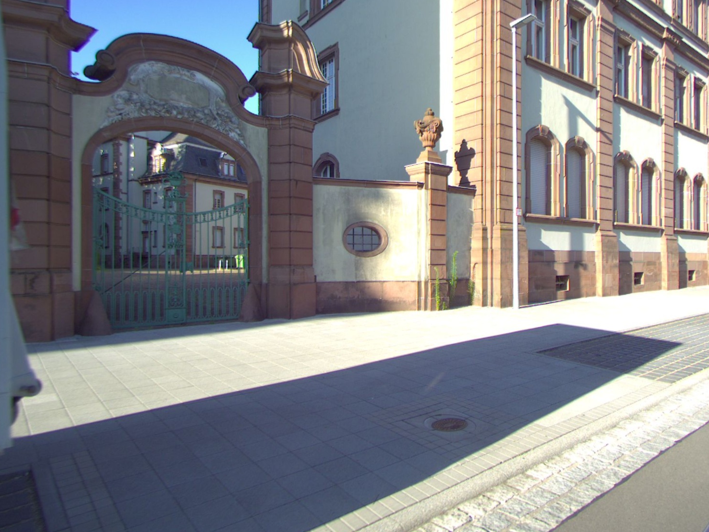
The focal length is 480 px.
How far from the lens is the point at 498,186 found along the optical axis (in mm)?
12344

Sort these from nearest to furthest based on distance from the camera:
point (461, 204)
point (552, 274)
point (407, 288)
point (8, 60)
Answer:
point (8, 60) → point (407, 288) → point (461, 204) → point (552, 274)

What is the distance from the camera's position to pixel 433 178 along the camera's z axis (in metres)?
11.4

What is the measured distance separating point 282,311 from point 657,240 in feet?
51.6

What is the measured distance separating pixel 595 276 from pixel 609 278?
2.22 feet

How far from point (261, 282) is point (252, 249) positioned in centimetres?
71

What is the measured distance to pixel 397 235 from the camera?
1131 centimetres

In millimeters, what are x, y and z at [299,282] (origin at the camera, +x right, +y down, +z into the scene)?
(-1168, 328, 10220)

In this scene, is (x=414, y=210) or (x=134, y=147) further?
(x=134, y=147)

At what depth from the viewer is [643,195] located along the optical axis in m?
17.5

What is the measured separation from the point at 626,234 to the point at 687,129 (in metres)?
7.23

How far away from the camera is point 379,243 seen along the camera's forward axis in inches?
454

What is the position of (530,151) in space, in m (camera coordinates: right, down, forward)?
(4.98, -3.12, 13.29)

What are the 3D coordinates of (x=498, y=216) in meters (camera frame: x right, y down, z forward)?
(3.78, -1.26, 12.36)

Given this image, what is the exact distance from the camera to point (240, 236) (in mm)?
10239

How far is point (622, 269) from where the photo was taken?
1648cm

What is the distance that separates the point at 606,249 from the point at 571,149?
3387 mm

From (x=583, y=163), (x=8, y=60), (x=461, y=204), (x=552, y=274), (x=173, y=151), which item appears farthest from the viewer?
(x=173, y=151)

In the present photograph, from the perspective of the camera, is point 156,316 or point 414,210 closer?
point 156,316

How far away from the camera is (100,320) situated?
10121 millimetres

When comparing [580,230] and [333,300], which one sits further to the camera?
[580,230]

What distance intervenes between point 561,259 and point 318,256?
7.88 metres

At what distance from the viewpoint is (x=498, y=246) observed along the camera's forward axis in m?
12.3
